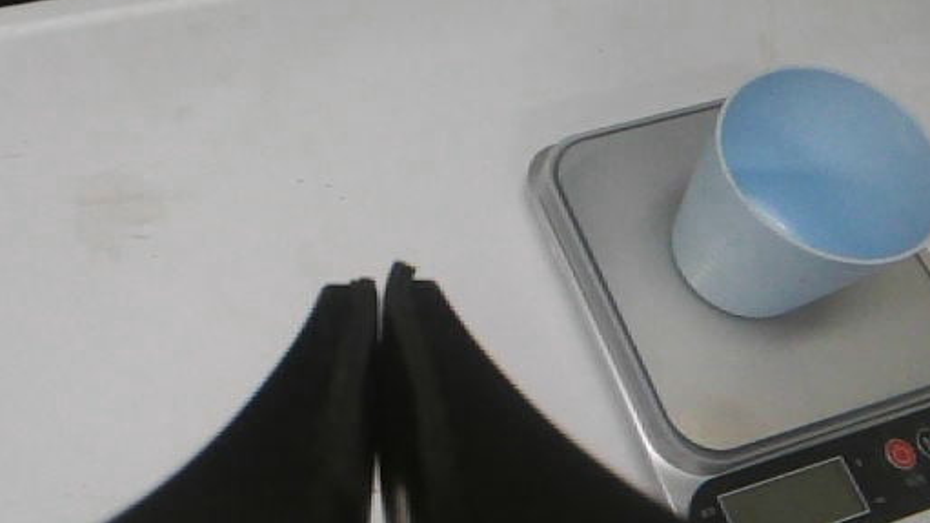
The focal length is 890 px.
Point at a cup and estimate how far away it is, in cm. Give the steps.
Location: (816, 192)
Endpoints: (672, 242), (919, 126)
Size in the image = √((919 − 672)² + (242 − 126)²) = 273 px
Real size ≈ 9.5 cm
Depth = focal length × real size ÷ size in the image = 890 × 9.5 ÷ 273 = 31.0 cm
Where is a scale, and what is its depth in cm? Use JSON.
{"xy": [799, 430], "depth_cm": 33.6}
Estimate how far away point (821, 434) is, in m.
0.337
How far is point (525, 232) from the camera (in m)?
0.413
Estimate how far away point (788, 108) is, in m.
0.321
